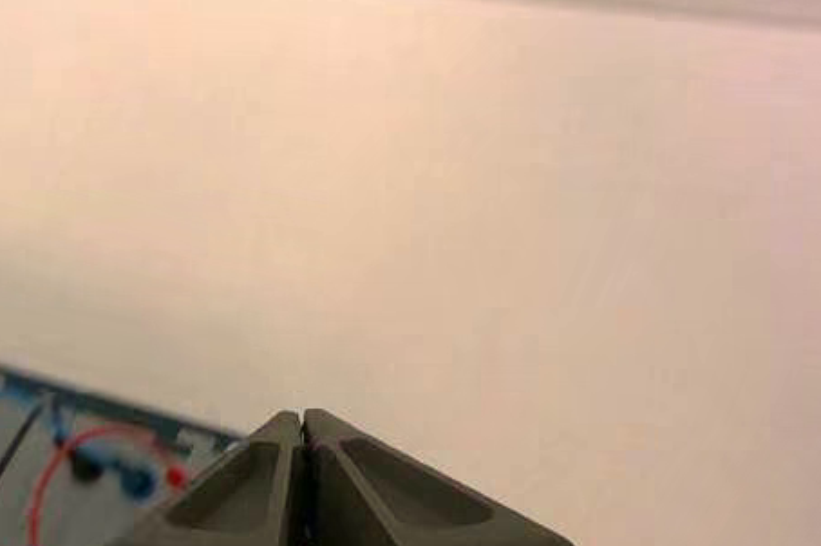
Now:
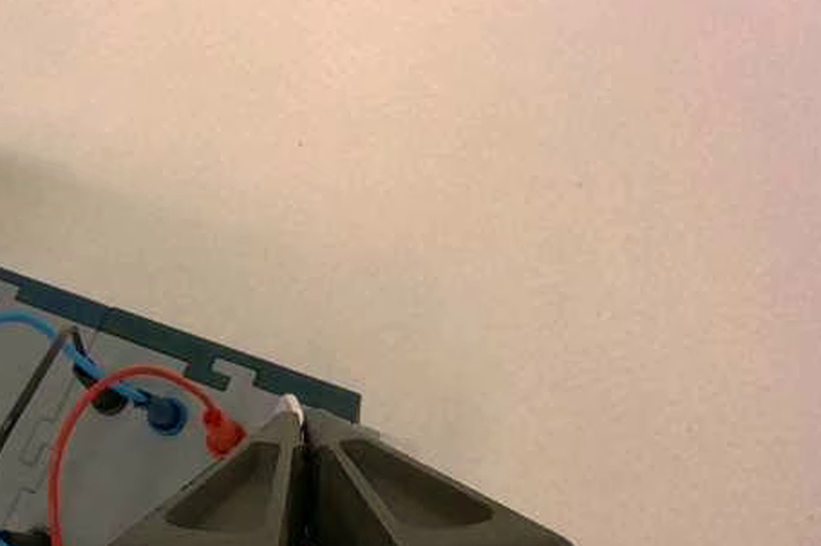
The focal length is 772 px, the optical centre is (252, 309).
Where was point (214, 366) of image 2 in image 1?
[179, 433]
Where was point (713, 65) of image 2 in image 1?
[610, 163]
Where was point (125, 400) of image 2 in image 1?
[100, 471]
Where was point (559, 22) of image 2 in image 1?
[476, 133]
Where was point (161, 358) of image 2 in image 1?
[131, 433]
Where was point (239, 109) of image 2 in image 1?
[201, 219]
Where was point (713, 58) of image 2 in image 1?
[609, 157]
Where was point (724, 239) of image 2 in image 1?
[631, 311]
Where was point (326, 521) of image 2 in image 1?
on the gripper
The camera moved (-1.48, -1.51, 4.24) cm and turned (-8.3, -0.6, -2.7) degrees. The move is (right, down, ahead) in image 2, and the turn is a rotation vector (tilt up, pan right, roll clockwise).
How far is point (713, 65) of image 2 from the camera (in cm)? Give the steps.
In image 1: (610, 163)
Lens distortion: small
With the camera's turn undone = (610, 163) rotated by (8.3, 0.6, 2.7) degrees = (643, 60)
Disparity in x = 643 - 713 = -70 px
Pixels from centre = 643 - 252 = 391 px
Depth = (focal length * move right - pixels from centre * move ahead) / disparity = (772 * (-1.48) - 391 * 4.24) / (-70) = (-1142.56 - 1657.84) / (-70) = -2800.4 / (-70) = 40.0 cm
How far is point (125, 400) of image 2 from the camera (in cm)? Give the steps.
In image 1: (100, 471)
Lens distortion: small
With the camera's turn undone = (100, 471) rotated by (8.3, 0.6, 2.7) degrees = (106, 350)
Disparity in y = 350 - 400 = -50 px
Pixels from centre = 350 - 309 = 41 px
Depth = (focal length * move down - pixels from centre * move ahead) / disparity = (772 * (-1.51) - 41 * 4.24) / (-50) = (-1165.72 - 173.84) / (-50) = -1339.56 / (-50) = 26.8 cm
